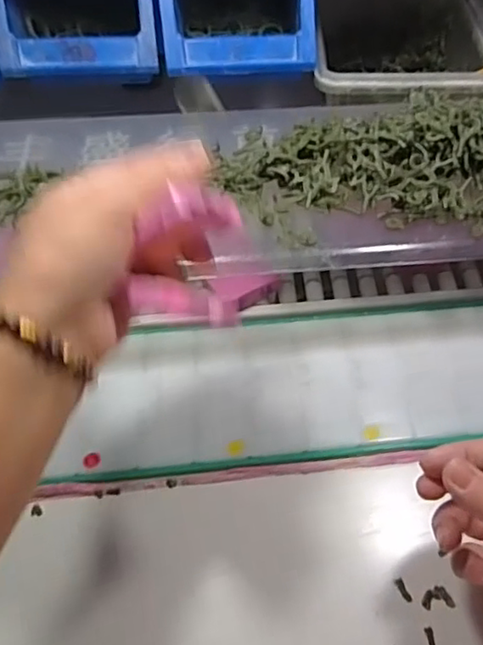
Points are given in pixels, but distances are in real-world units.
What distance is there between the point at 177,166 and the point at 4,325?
0.11m

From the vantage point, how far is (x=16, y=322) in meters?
0.26

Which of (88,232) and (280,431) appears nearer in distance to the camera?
(88,232)

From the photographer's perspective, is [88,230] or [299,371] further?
[299,371]

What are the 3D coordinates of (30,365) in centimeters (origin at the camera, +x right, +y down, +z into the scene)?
(-8.1, 1.7, 25.8)

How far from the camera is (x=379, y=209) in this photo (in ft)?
1.35

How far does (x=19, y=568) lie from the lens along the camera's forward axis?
392mm

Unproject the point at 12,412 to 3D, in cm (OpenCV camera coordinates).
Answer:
(-8.6, 3.4, 25.2)

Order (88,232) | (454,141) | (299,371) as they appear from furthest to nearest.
(299,371), (454,141), (88,232)

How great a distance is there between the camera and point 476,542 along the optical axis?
1.051 ft

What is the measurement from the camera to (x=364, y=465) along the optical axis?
1.344 ft

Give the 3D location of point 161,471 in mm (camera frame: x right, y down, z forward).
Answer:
(-48, 97, 415)

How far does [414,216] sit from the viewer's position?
0.41 metres

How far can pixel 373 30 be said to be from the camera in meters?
0.60

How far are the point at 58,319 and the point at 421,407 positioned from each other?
0.890 ft

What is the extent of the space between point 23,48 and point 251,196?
224mm

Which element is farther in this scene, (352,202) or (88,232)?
(352,202)

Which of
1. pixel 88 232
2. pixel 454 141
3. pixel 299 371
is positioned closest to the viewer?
pixel 88 232

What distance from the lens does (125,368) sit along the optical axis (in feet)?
1.54

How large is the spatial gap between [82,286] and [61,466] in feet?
0.64

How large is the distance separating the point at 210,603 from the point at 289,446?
0.353 ft

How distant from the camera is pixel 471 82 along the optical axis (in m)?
0.48

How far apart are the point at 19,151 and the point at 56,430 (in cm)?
29.1
